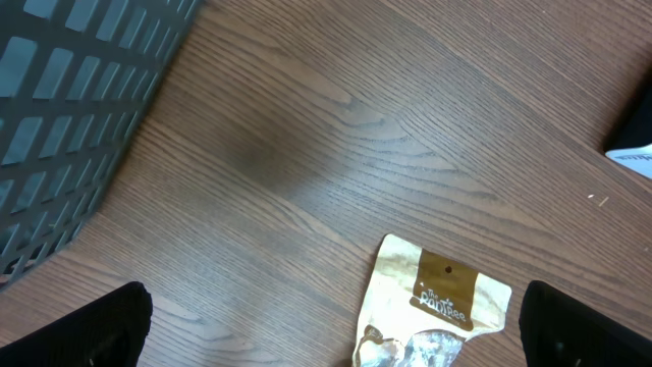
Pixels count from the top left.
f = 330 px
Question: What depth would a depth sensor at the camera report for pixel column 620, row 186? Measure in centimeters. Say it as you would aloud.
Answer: thirty-six centimetres

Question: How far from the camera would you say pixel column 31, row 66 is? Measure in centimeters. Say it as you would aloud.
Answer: fourteen centimetres

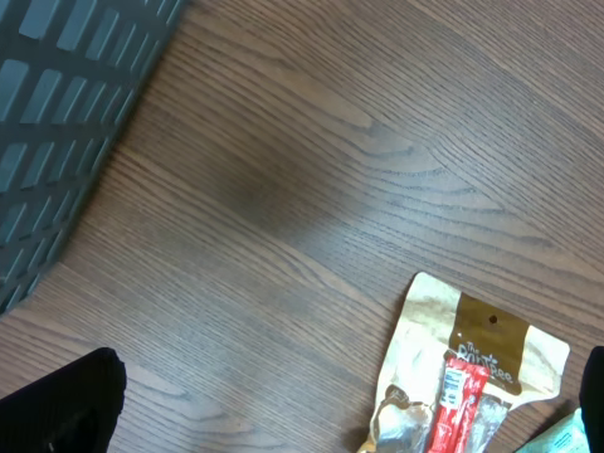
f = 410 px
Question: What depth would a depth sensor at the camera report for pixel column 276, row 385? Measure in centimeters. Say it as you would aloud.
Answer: thirty-seven centimetres

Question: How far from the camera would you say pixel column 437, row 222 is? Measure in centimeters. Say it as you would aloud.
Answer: thirty-three centimetres

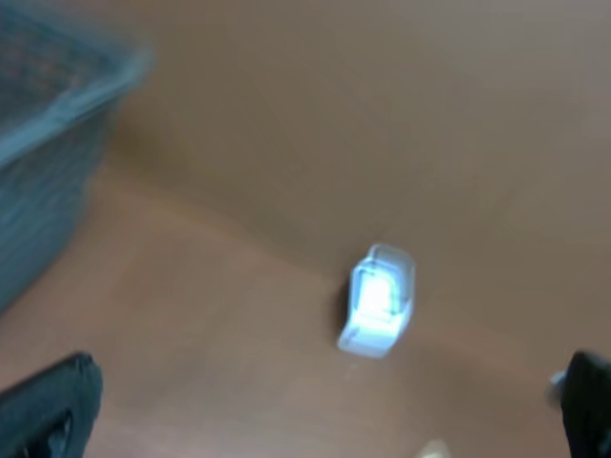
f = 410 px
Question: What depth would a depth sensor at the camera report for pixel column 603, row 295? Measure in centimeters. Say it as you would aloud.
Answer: seventy-two centimetres

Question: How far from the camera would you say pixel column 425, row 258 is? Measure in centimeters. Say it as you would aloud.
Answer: seventy-four centimetres

